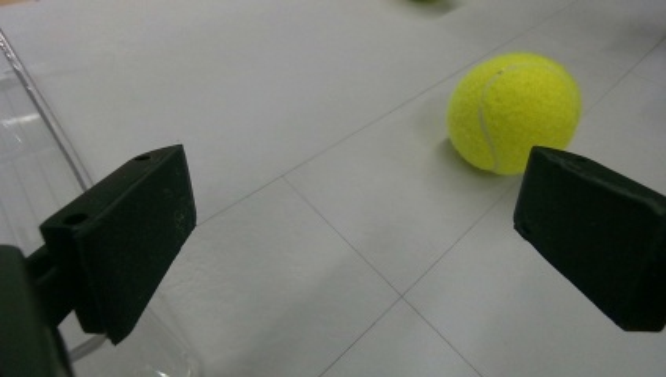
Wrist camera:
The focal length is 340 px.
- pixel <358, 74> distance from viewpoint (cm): 26.2
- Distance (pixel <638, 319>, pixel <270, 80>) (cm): 23.5
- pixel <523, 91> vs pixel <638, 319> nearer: pixel <638, 319>
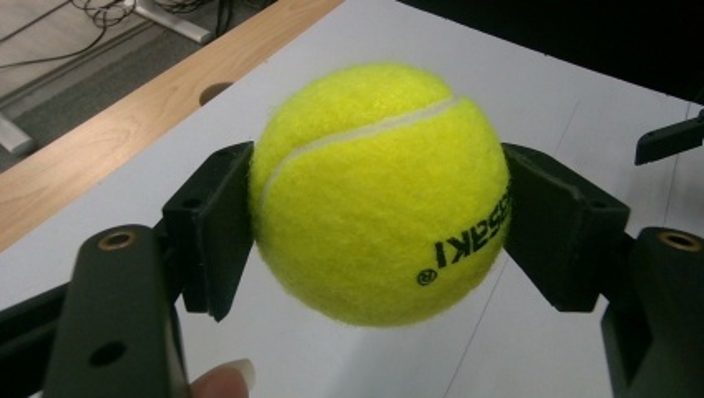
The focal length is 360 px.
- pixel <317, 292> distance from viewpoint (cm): 8.9
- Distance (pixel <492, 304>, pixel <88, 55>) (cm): 187.1
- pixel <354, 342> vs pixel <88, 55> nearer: pixel <354, 342>
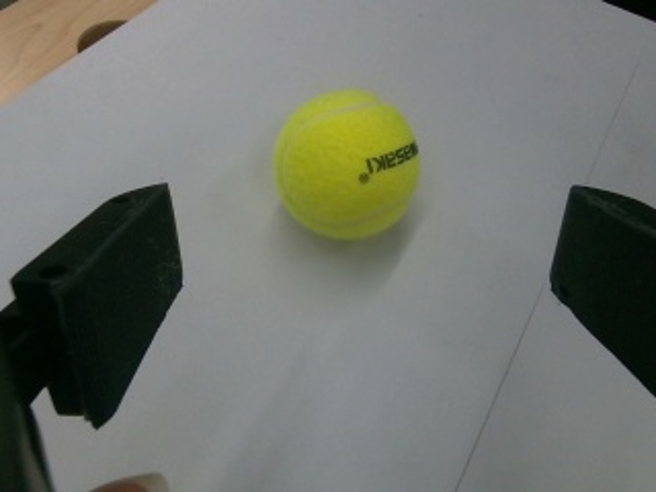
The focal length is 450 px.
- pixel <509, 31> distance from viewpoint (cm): 32.0
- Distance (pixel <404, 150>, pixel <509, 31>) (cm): 20.6
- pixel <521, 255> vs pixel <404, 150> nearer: pixel <404, 150>
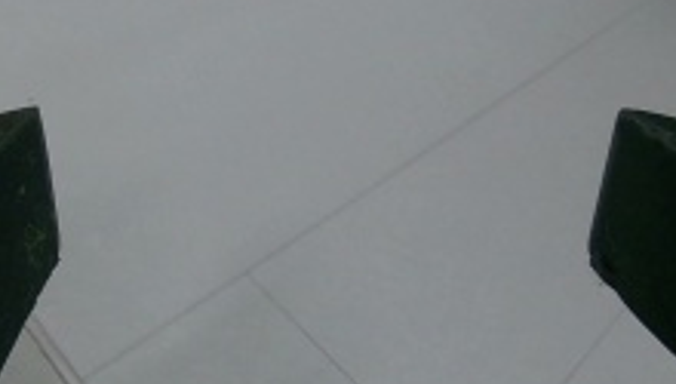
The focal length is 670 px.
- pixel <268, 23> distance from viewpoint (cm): 30.1
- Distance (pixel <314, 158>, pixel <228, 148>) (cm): 3.3
